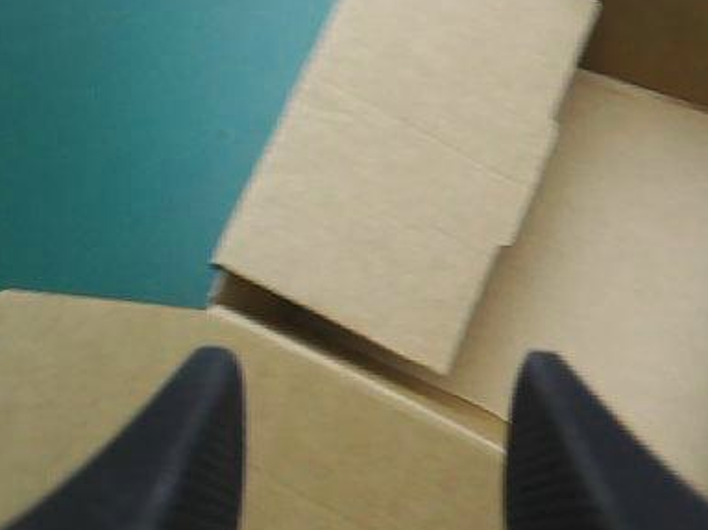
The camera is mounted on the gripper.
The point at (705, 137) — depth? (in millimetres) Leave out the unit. 449
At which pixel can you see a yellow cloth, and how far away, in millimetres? no yellow cloth visible
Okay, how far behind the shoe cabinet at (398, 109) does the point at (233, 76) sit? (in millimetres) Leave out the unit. can't see any shoe cabinet
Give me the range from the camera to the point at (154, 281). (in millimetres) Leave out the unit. 484
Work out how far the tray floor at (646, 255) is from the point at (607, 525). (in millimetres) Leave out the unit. 375
